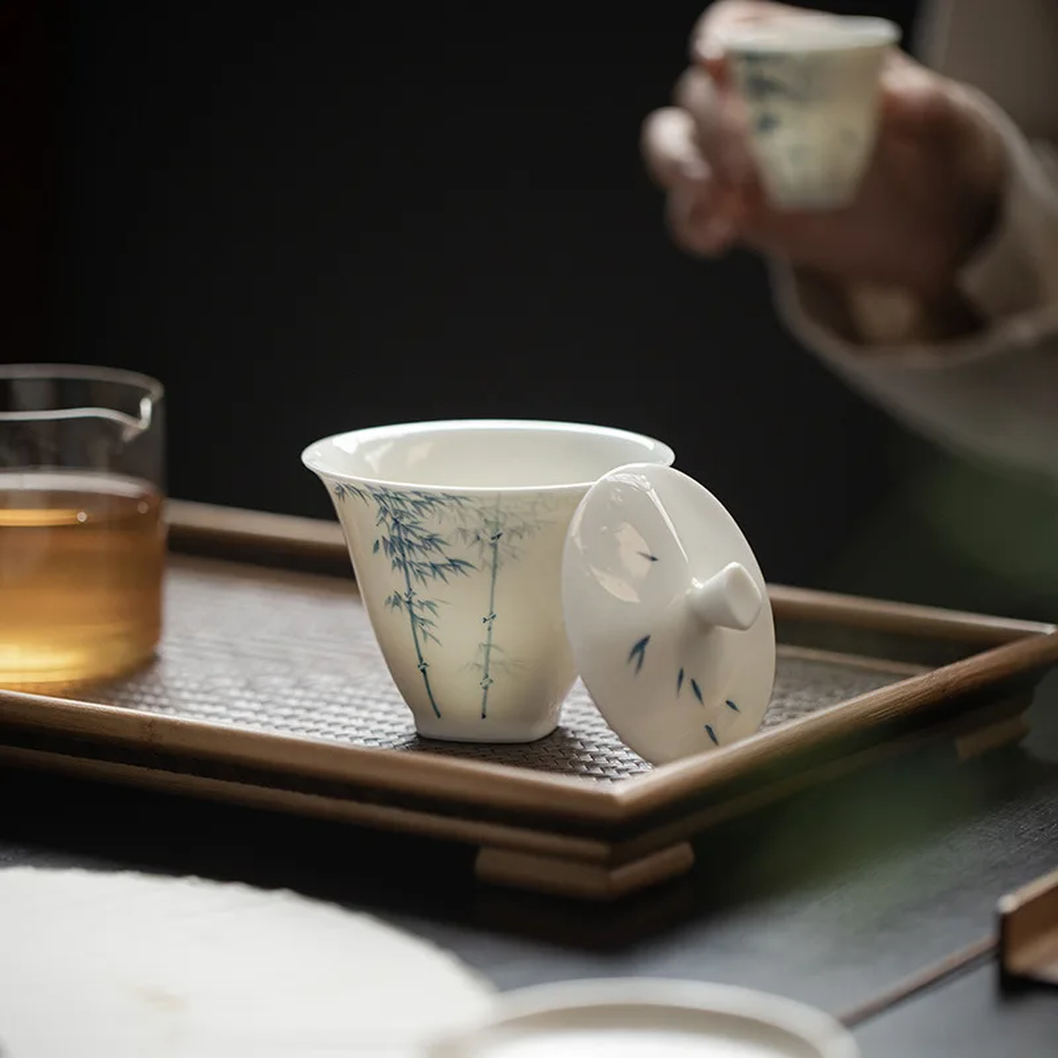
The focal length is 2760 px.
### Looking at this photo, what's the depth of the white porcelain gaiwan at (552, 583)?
Approx. 70cm.

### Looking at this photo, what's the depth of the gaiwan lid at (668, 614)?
Approx. 66cm.

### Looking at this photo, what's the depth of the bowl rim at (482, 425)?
Approx. 76cm.

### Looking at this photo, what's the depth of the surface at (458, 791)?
Approx. 63cm.

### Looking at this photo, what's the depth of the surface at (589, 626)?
Approx. 66cm.

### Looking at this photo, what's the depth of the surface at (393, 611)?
Approx. 71cm.

